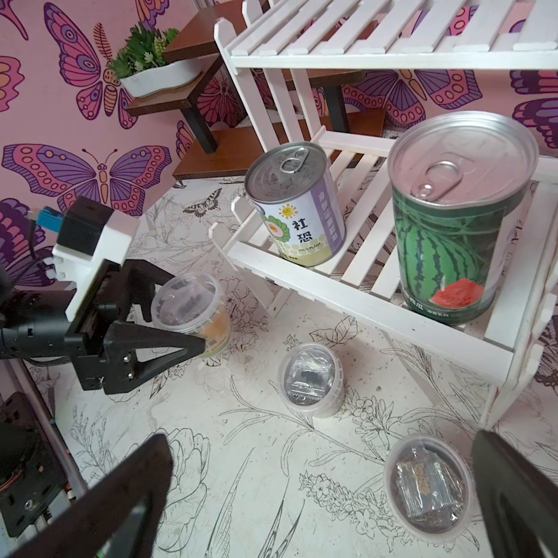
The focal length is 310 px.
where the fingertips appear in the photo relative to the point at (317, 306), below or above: Below.
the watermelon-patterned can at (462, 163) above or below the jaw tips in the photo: Above.
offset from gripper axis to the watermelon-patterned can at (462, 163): Right 2.9 in, then up 2.4 in.
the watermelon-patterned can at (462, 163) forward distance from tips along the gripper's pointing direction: 4.6 in.
